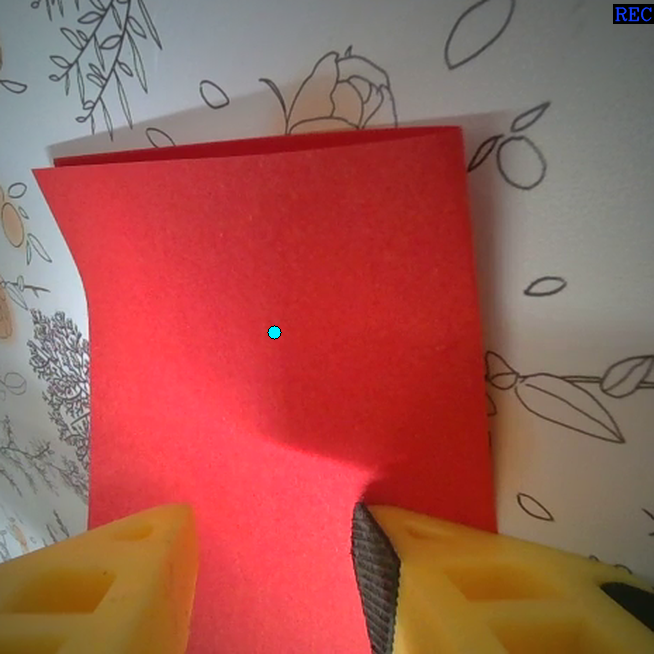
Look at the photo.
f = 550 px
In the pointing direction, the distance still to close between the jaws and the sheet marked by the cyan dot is 0.9 cm.
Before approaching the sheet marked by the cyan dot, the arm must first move 0.2 cm left and 3.2 cm up.
